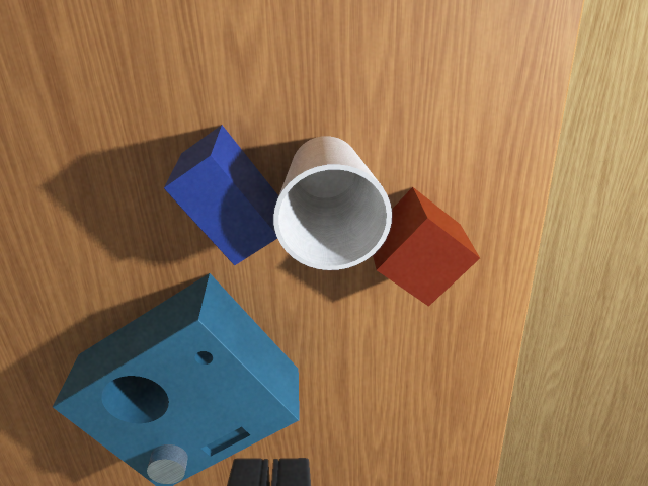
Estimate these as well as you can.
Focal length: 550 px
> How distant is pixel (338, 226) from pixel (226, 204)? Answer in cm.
7.9 cm.
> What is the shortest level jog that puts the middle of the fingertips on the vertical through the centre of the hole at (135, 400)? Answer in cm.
23.5 cm.
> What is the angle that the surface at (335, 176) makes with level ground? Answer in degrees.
0 degrees.
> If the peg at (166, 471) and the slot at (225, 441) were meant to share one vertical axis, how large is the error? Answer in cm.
4.9 cm.
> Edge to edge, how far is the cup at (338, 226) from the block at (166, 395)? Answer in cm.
9.2 cm.
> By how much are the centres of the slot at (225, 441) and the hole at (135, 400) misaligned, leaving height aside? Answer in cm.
8.0 cm.
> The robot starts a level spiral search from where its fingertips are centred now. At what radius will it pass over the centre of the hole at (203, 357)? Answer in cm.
17.6 cm.
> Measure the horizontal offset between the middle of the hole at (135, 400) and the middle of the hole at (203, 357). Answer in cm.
6.8 cm.
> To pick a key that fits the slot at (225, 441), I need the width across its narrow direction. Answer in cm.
1.2 cm.
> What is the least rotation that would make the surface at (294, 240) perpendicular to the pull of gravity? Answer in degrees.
82 degrees.
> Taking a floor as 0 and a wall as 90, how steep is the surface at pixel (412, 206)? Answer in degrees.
90 degrees.
